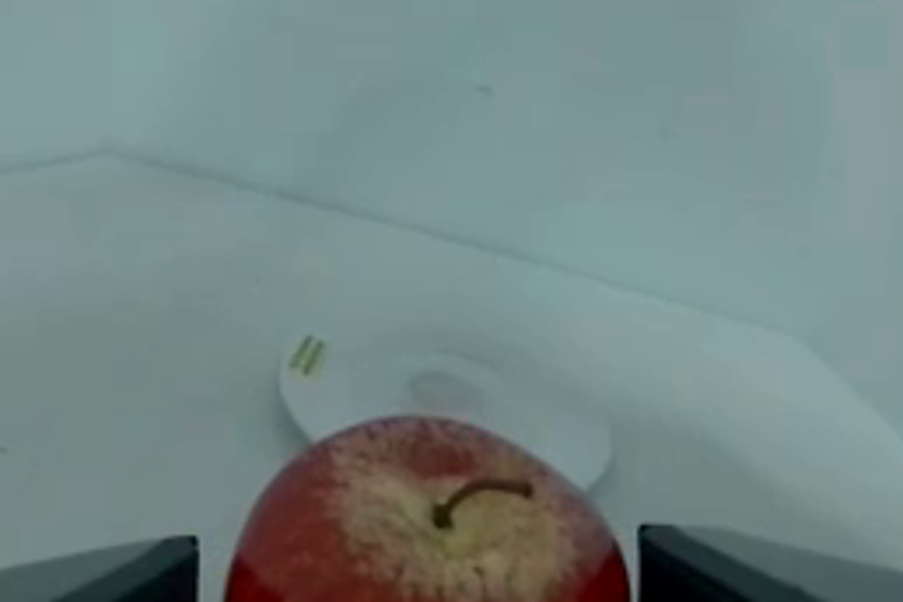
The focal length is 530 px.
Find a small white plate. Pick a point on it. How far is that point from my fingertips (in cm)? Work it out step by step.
Where the fingertips would meet: at (482, 533), depth ≈ 11.0 cm
Small white plate: at (334, 383), depth ≈ 23.2 cm
Forward = object depth - fingertip depth = 23.2 - 11.0 = 12.2 cm
Right of the fingertips ≈ -5.8 cm
Down from the fingertips ≈ -1.2 cm
Distance = √(forward² + right² + down²) = √(12.2² + (-5.8)² + (-1.2)²) = 13.6 cm
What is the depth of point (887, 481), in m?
0.282
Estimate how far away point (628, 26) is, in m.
0.453
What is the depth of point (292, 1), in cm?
47.3
